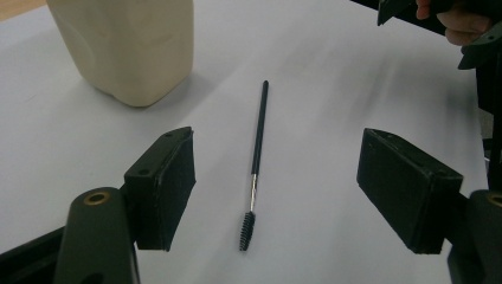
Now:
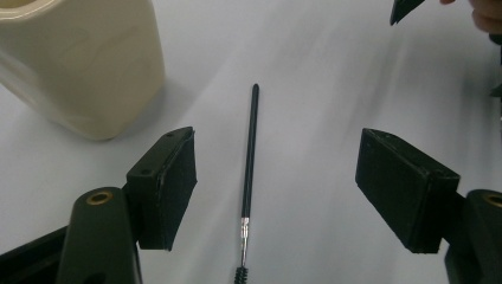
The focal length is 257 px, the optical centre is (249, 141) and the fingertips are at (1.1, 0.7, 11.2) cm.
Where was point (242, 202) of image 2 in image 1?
[253, 161]
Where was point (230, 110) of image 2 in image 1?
[243, 99]
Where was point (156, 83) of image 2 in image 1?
[185, 71]
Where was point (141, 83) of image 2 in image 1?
[174, 65]
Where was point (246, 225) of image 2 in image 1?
[255, 180]
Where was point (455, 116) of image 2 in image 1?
[441, 120]
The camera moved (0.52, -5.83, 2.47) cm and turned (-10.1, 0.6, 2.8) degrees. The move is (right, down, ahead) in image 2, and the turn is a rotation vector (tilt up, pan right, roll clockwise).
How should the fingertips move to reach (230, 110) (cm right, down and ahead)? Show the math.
Match in image 1: (243, 99)
Lens distortion: small
Without the rotation = (243, 99) rotated by (10.1, -0.6, -2.8) degrees = (237, 51)
Disparity in y = 51 - 110 = -59 px
Pixels from centre = 51 - 141 = -90 px
Depth = (focal length * move down - pixels from centre * move ahead) / disparity = (257 * (-5.83) - (-90) * 2.47) / (-59) = (-1498.31 - (-222.3)) / (-59) = -1276.01 / (-59) = 21.6 cm
Right of the camera = (x - centre x) * depth / focal length = (230 - 249) * 21.6 / 257 = -1.6 cm
Down from the camera = (y - centre y) * depth / focal length = (110 - 141) * 21.6 / 257 = -2.6 cm
Offset = (right, down, depth) - fingertips = (-1.6, -2.6, 21.6) - (1.1, 0.7, 11.2) = (-2.7, -3.3, 10.4) cm
Would closing now pinch that exact spot? no
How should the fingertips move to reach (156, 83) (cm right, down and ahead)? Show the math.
Match in image 1: (185, 71)
Lens distortion: small
Without the rotation = (185, 71) rotated by (10.1, -0.6, -2.8) degrees = (173, 23)
Disparity in y = 23 - 83 = -60 px
Pixels from centre = 23 - 141 = -118 px
Depth = (focal length * move down - pixels from centre * move ahead) / disparity = (257 * (-5.83) - (-118) * 2.47) / (-60) = (-1498.31 - (-291.46)) / (-60) = -1206.85 / (-60) = 20.1 cm
Right of the camera = (x - centre x) * depth / focal length = (156 - 249) * 20.1 / 257 = -7.3 cm
Down from the camera = (y - centre y) * depth / focal length = (83 - 141) * 20.1 / 257 = -4.5 cm
Offset = (right, down, depth) - fingertips = (-7.3, -4.5, 20.1) - (1.1, 0.7, 11.2) = (-8.4, -5.2, 8.9) cm
Would closing now pinch that exact spot? no
